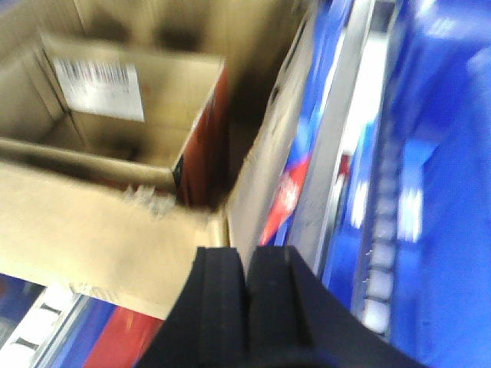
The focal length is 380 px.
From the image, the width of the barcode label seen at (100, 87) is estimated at 9.8 cm.
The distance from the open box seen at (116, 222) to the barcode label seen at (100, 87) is 25.2 cm.
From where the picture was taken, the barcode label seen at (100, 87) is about 44.1 cm away.
